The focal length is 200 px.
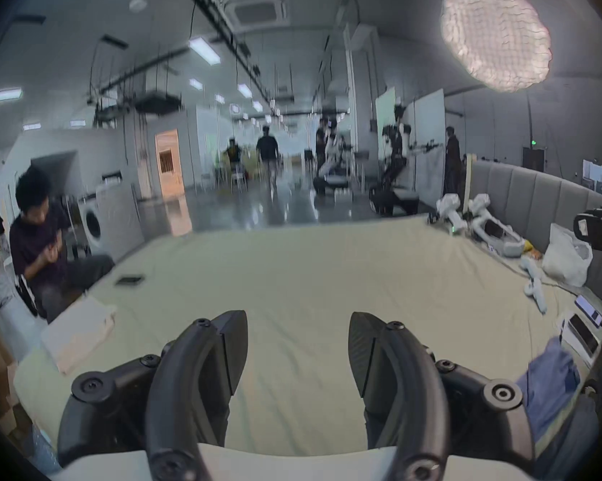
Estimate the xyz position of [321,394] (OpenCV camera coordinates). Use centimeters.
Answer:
(3.4, 26.2, 28.1)

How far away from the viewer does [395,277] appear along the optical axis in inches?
22.61

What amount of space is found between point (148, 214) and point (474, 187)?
558.3 centimetres

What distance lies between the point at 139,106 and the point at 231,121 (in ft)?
10.749

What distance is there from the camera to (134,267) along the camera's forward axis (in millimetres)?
694

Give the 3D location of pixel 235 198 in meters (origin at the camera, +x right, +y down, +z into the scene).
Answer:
(-1.504, -0.964, 4.453)

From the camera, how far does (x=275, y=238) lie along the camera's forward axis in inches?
36.00

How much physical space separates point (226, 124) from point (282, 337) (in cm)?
746.0

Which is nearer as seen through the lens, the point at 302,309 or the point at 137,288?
the point at 302,309

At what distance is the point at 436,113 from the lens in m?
2.075

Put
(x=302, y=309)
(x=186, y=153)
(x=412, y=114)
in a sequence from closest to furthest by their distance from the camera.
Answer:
(x=302, y=309)
(x=412, y=114)
(x=186, y=153)

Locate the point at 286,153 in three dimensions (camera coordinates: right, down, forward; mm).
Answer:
(-474, -2927, 6438)

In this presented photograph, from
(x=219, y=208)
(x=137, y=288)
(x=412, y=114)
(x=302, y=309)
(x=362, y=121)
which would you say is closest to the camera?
(x=302, y=309)

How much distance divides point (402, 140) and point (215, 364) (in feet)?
9.410

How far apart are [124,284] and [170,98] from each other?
279.00 inches

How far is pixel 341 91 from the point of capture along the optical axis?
18.060 feet

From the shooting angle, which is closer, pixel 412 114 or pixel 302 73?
pixel 412 114

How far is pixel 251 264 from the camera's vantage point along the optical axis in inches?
27.88

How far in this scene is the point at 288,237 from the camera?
0.915 m

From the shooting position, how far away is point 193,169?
585.7cm

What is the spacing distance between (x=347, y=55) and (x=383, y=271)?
6.794m

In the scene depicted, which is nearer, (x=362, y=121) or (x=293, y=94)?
(x=362, y=121)

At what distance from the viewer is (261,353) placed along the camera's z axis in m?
0.369
